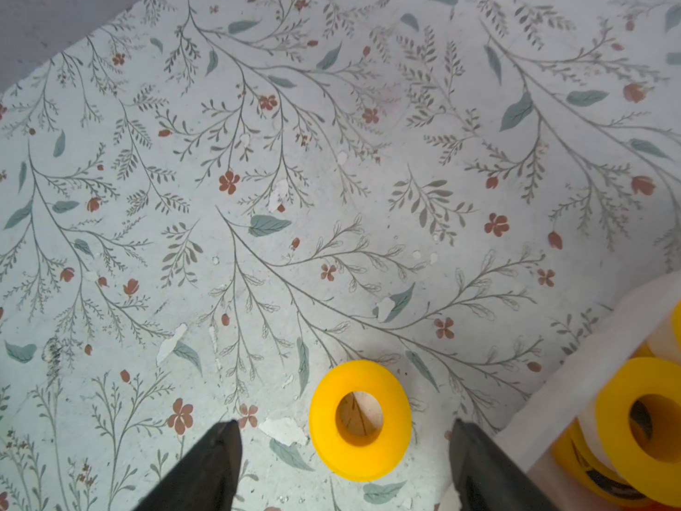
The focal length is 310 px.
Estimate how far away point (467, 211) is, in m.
0.231
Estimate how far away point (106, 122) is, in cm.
28.4
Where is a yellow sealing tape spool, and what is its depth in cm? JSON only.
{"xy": [361, 457], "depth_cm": 17.1}
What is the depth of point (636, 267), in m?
0.209
